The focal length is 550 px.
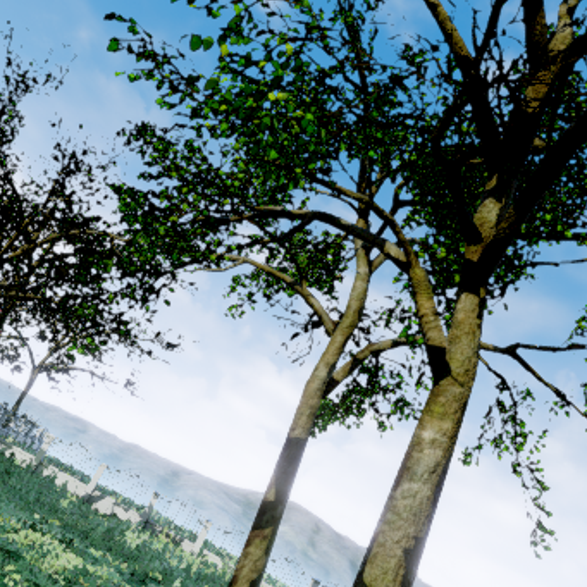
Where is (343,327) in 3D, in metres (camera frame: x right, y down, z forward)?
(2.17, 1.56, 25.11)

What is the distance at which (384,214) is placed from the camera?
34.6 ft

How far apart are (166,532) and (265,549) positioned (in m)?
9.36

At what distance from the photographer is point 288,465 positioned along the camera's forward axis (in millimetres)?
22516

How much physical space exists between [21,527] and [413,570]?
10379 millimetres

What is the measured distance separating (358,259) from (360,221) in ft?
9.36

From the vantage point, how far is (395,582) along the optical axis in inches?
292

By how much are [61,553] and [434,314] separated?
10.3m

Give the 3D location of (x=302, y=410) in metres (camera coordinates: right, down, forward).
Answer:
(0.29, 4.97, 23.44)

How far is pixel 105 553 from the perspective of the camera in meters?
16.3

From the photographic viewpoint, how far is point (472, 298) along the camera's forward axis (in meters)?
9.97

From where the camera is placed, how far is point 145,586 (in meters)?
14.9

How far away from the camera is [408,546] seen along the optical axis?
7.69 metres

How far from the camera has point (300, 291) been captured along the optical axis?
93.6 ft

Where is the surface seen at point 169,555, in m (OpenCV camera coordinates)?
(-4.91, 10.24, 21.18)

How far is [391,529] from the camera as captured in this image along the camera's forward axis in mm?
7833

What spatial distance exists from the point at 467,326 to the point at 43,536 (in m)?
11.9
